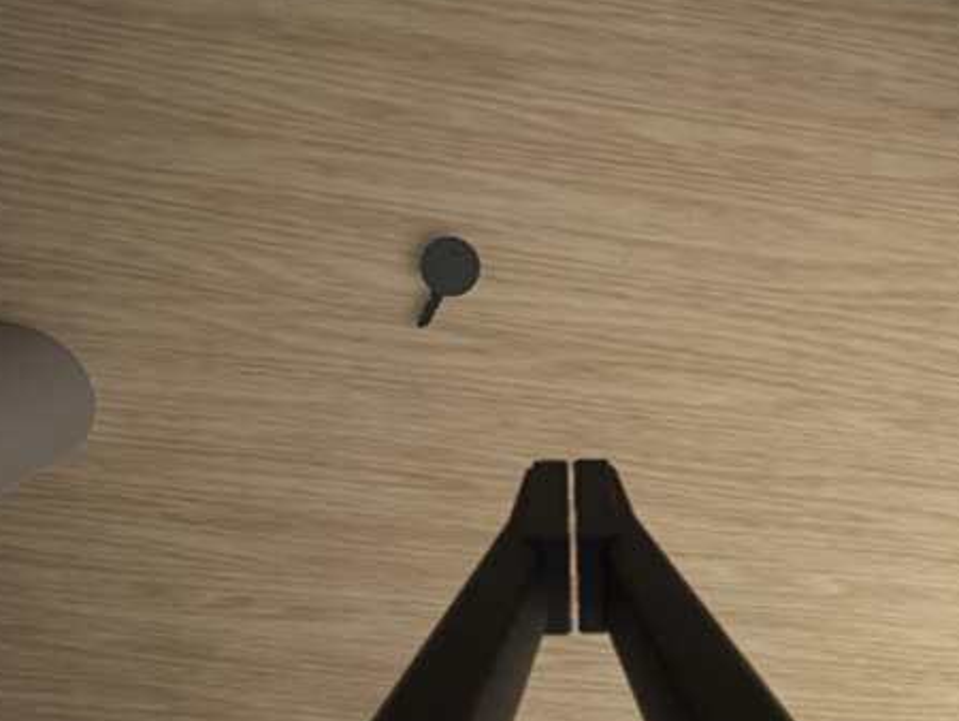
Does the TCP fall short of the key after 31 cm along its heading? Return JSON.
=> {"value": false}
The gripper tips — how far from the spot at pixel (77, 687) (cm)? Return JSON.
=> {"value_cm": 38.2}
What's the camera depth reading for the spot at pixel (86, 133) (cm)? Return JSON.
=> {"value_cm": 26.9}
To get my fingers lined up with the spot at pixel (86, 133), which way and how far do I move sideways (cm)? Return JSON. Count right as positive.
=> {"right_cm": -20.2}
